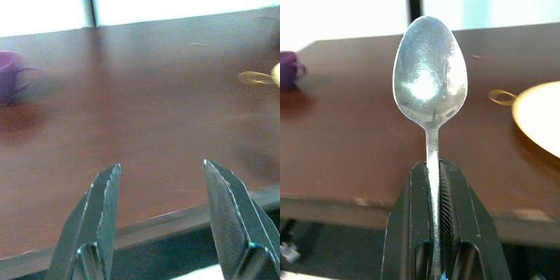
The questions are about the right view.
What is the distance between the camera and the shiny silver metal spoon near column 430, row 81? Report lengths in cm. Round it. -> around 13 centimetres
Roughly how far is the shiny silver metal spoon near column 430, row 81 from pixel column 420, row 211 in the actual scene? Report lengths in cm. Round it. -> around 8 centimetres
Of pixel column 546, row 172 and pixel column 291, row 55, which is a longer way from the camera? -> pixel column 291, row 55
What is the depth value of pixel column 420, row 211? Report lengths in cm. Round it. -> around 7 centimetres
